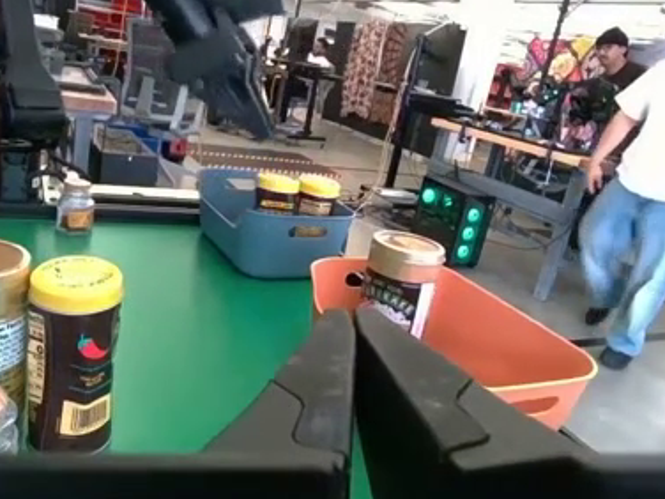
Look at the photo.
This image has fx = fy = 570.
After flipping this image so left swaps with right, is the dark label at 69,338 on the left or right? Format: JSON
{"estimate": "right"}
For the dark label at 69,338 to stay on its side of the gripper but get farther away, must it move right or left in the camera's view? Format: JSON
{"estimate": "left"}
